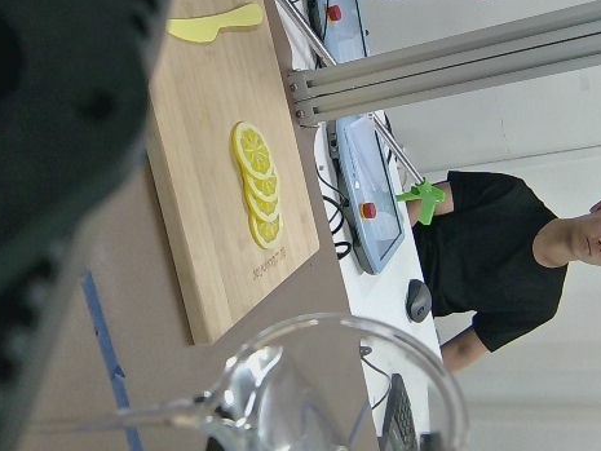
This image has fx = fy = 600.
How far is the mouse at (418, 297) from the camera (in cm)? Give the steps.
True size ~ 9.2 cm
Endpoints: (418, 279), (418, 322)
Size in the image = 322 - 279 = 43 px
Depth = focal length * true size / size in the image = 600 * 9.2 / 43 = 128.4 cm
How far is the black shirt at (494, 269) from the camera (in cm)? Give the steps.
True size ~ 49.6 cm
Endpoints: (472, 173), (511, 339)
Size in the image = sqrt((511 - 472)**2 + (339 - 173)**2) = 171 px
Depth = focal length * true size / size in the image = 600 * 49.6 / 171 = 174.0 cm
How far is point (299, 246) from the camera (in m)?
0.64
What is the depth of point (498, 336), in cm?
175.3
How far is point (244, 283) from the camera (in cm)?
53.0
